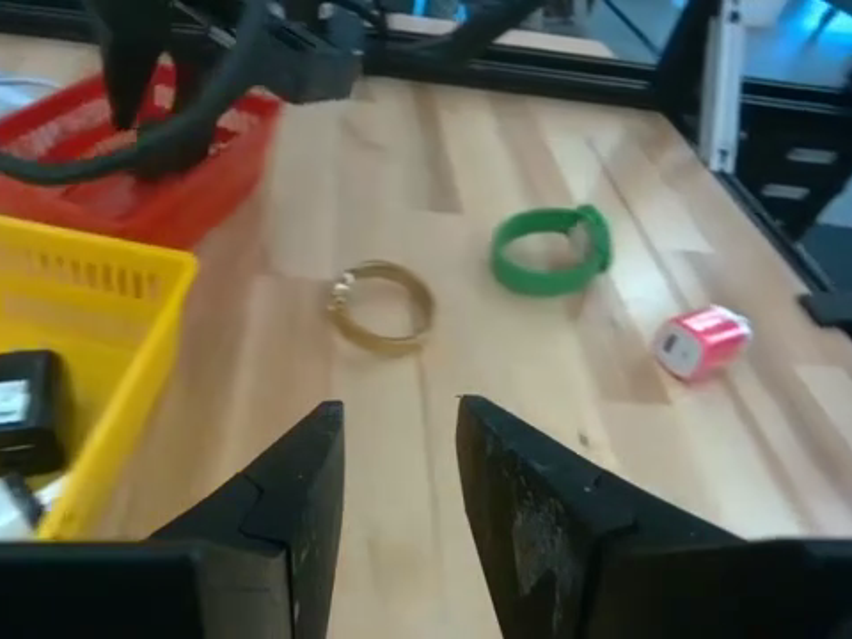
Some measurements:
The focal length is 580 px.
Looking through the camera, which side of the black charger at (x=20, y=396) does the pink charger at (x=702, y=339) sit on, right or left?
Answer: right
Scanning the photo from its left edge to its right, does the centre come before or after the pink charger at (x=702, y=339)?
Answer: before
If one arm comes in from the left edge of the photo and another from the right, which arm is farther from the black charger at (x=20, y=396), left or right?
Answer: right
